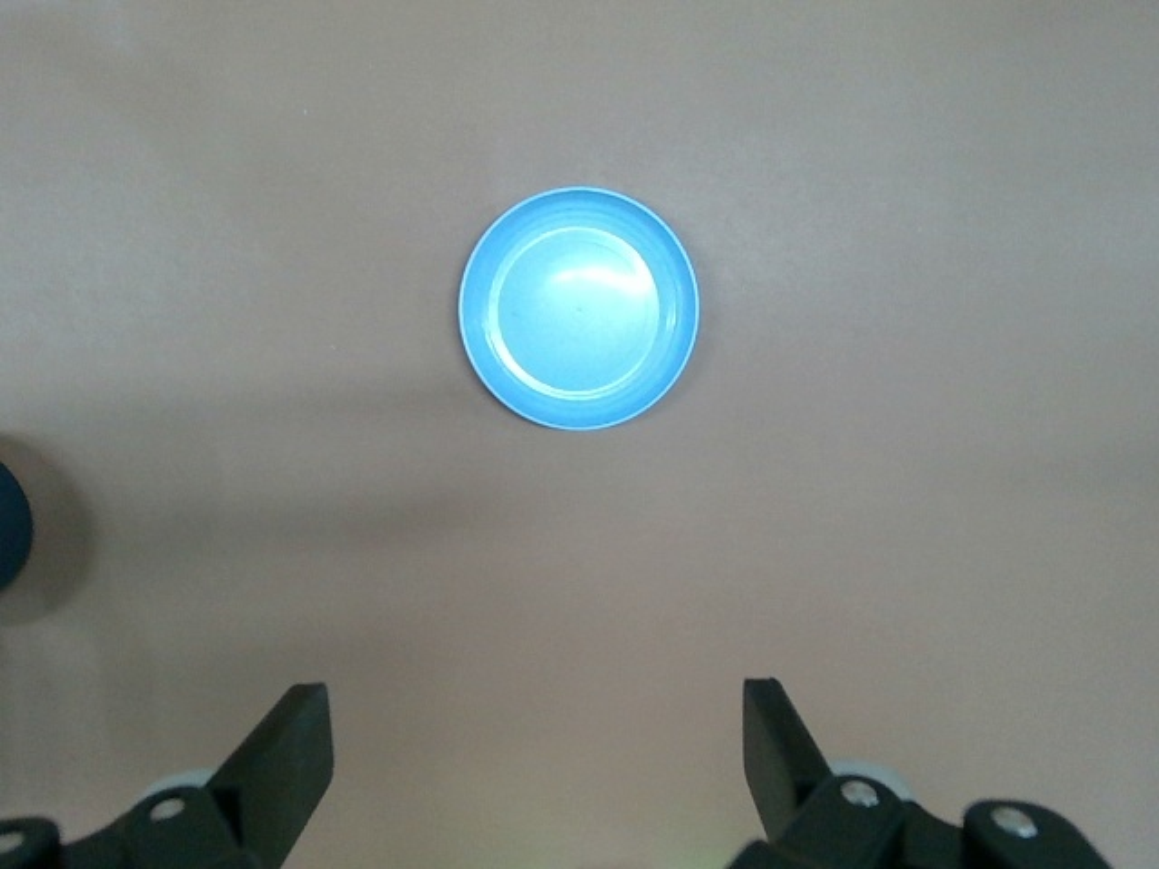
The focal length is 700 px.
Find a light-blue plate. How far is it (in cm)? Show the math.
Pixel: (576, 297)
Opposite edges: (578, 189), (578, 429)
Size in the image = 429 - 189 = 240 px
Physical size ≈ 19.6 cm
Distance from the camera = focal length · physical size / size in the image = 700 · 19.6 / 240 = 57.2 cm
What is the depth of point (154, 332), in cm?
58.3
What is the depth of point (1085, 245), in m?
0.605
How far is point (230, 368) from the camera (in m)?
0.591
